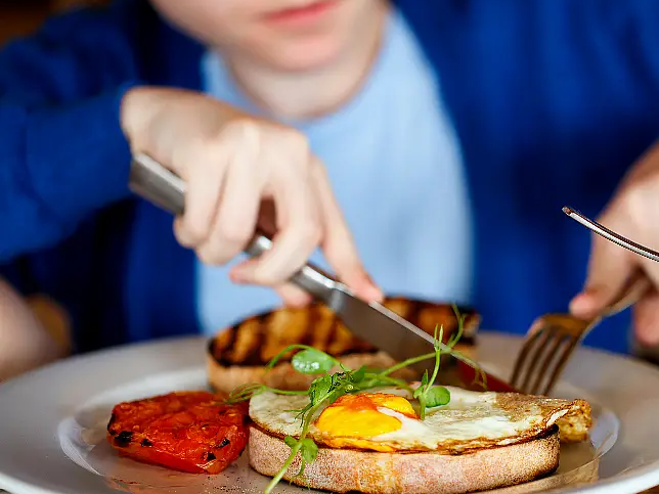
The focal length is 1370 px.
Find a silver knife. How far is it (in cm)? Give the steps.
Location: (322, 288)
Edge pixels: (132, 169), (513, 390)
Size in pixels = sqrt((513 - 132)^2 + (390 - 169)^2) = 440 px
Actual size: about 18.4 cm
Depth = focal length * actual size / size in pixels = 1370 * 18.4 / 440 = 57.3 cm
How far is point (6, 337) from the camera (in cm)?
64.5
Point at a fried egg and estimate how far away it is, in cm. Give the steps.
Location: (406, 424)
Edge pixels: (253, 418), (575, 406)
Size in pixels = sqrt((575 - 253)^2 + (418 - 406)^2) = 322 px
Actual size: about 10.8 cm
Depth = focal length * actual size / size in pixels = 1370 * 10.8 / 322 = 46.0 cm
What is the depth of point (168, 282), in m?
0.802
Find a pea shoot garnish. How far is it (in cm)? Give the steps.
Location: (346, 385)
Edge pixels: (231, 401), (471, 360)
Size in pixels = sqrt((471 - 231)^2 + (401 - 360)^2) = 243 px
Actual size: about 8.5 cm
Depth = focal length * actual size / size in pixels = 1370 * 8.5 / 243 = 47.9 cm
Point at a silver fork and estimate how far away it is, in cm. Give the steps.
Location: (562, 342)
Edge pixels: (511, 383), (644, 275)
Size in pixels = sqrt((644 - 511)^2 + (383 - 275)^2) = 171 px
Actual size: about 7.0 cm
Depth = focal length * actual size / size in pixels = 1370 * 7.0 / 171 = 56.1 cm
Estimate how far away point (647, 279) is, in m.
0.629
